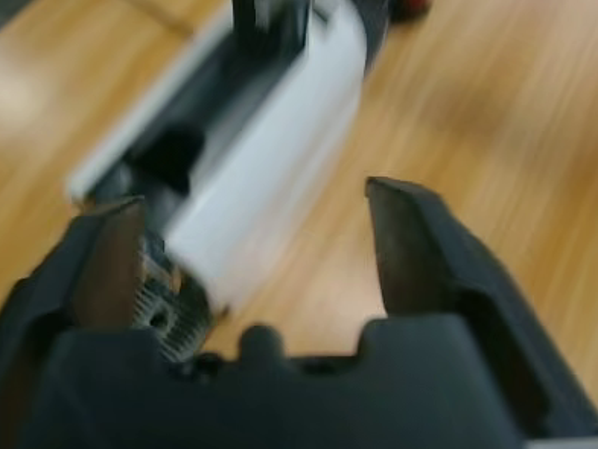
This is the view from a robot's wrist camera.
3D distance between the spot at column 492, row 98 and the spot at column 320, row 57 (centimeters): 36.9
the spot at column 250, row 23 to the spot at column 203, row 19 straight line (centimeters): 35.1
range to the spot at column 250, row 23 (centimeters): 24.4
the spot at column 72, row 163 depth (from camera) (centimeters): 45.0
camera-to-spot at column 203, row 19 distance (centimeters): 55.0
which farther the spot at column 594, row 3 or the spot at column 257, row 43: spot at column 594, row 3
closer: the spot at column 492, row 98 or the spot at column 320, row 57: spot at column 320, row 57
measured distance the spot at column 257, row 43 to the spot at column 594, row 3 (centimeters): 61.9
